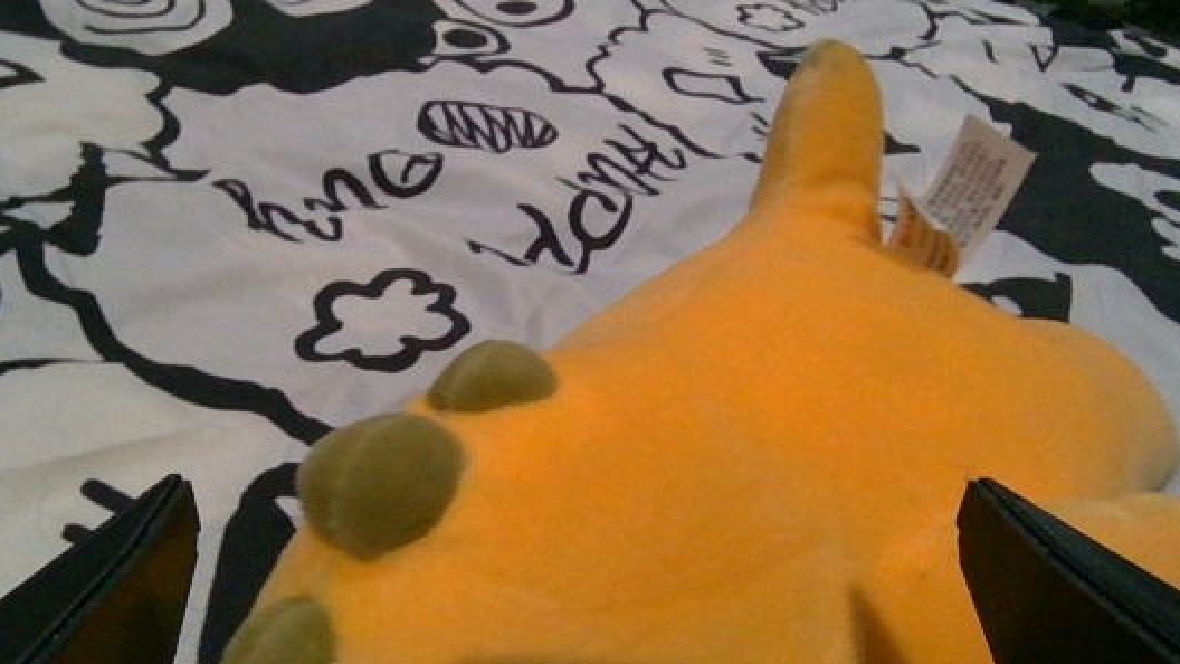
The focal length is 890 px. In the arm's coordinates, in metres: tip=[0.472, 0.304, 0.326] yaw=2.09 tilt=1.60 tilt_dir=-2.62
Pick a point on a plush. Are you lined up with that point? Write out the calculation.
Plush: pixel (725, 506)
Where the gripper would land, going straight down: (539, 636)
Offset right in the picture: about 0.029 m
Offset up in the picture: about 0.026 m
Picture right, in the arm's axes = (cos(yaw), sin(yaw)) = (cos(2.09), sin(2.09)) = (-0.496, 0.868)
Picture up, in the arm's axes = (-sin(yaw), cos(yaw)) = (-0.868, -0.496)
Move = offset right * picture right + offset up * picture up = 0.029 * (-0.496, 0.868) + 0.026 * (-0.868, -0.496) = (-0.037, 0.012) m
Goal = tip + move = (0.472, 0.304) + (-0.037, 0.012) = (0.435, 0.316) m
Length of the move = sqrt((-0.037)^2 + 0.012^2) = 0.039 m
Lined up (within 0.02 m)? 0.039 >= 0.02, so no
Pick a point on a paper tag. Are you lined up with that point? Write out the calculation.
Paper tag: pixel (966, 195)
Where the gripper would land, going straight down: (539, 636)
Offset right in the picture: about 0.112 m
Offset up in the picture: about 0.137 m
Picture right, in the arm's axes = (cos(yaw), sin(yaw)) = (cos(2.09), sin(2.09)) = (-0.496, 0.868)
Picture up, in the arm's axes = (-sin(yaw), cos(yaw)) = (-0.868, -0.496)
Move = offset right * picture right + offset up * picture up = 0.112 * (-0.496, 0.868) + 0.137 * (-0.868, -0.496) = (-0.174, 0.029) m
Goal = tip + move = (0.472, 0.304) + (-0.174, 0.029) = (0.298, 0.333) m
Length of the move = sqrt((-0.174)^2 + 0.029^2) = 0.176 m
Lined up (within 0.02 m)? 0.176 >= 0.02, so no
